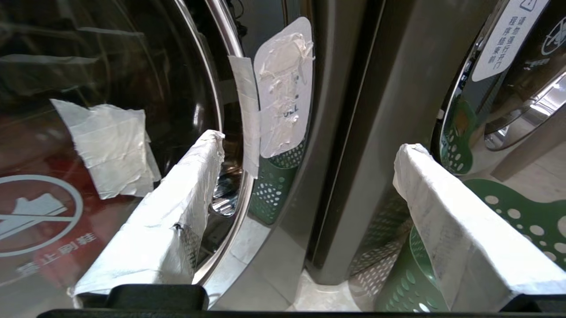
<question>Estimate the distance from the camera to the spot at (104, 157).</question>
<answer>15.4 cm.</answer>
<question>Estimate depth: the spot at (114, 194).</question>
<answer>17.1 cm.</answer>
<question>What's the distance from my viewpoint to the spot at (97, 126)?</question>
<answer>14.5 cm.</answer>
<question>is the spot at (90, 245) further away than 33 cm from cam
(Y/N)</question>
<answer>N.</answer>
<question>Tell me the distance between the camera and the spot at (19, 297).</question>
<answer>16.7 cm.</answer>
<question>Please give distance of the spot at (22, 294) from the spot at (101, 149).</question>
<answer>10.2 cm.</answer>
